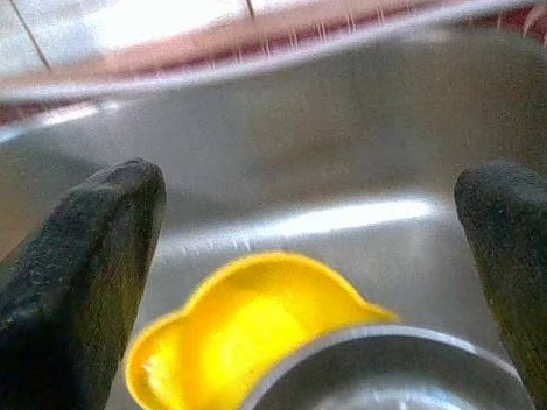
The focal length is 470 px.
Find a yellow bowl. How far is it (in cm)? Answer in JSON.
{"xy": [240, 333], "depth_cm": 26.6}
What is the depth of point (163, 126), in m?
0.328
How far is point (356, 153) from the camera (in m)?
0.332
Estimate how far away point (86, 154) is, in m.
0.343
